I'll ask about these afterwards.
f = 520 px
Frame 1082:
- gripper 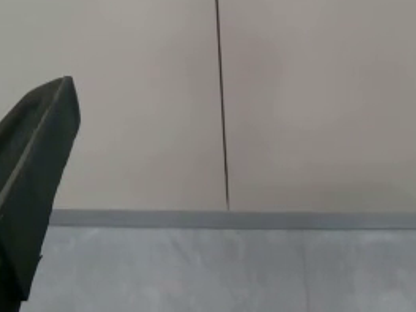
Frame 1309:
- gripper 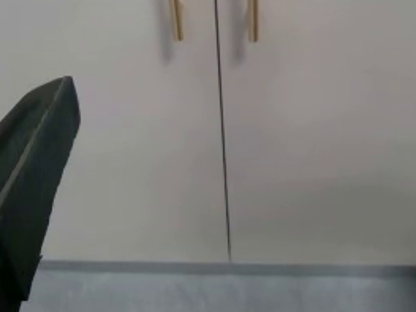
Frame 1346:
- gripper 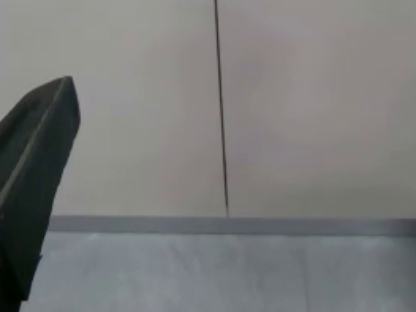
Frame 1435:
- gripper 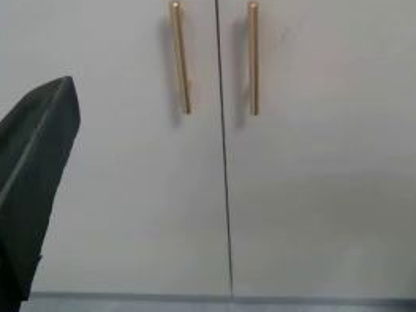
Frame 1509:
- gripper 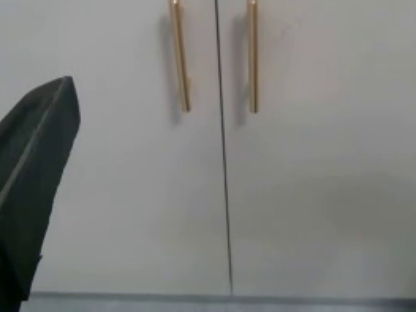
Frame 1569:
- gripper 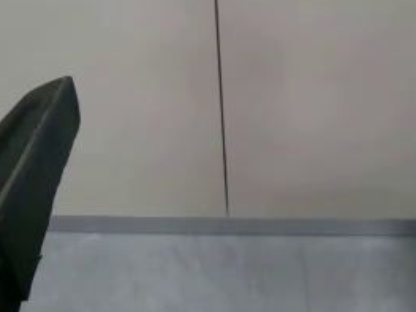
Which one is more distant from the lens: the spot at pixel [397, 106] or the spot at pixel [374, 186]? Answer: spot at pixel [374, 186]
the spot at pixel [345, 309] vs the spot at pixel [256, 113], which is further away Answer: spot at pixel [345, 309]
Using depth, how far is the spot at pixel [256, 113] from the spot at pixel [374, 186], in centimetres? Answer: 21.9
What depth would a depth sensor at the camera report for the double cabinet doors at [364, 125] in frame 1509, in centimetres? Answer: 65.0
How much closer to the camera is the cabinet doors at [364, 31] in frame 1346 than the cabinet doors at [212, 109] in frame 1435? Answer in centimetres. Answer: 8.6
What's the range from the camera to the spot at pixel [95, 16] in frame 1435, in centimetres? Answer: 56.0
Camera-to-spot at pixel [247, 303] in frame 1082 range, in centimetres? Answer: 83.4
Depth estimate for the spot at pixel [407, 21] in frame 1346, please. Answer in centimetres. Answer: 55.0
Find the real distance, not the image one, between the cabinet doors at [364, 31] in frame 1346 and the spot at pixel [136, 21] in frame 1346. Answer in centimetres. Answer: 25.6
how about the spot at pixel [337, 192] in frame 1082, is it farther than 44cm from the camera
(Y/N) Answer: Y
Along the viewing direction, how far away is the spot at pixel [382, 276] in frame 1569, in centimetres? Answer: 85.1
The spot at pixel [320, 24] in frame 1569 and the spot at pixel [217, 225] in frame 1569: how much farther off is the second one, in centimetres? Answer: 32.4
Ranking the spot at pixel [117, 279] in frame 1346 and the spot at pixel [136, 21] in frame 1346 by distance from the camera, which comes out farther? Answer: spot at pixel [117, 279] in frame 1346
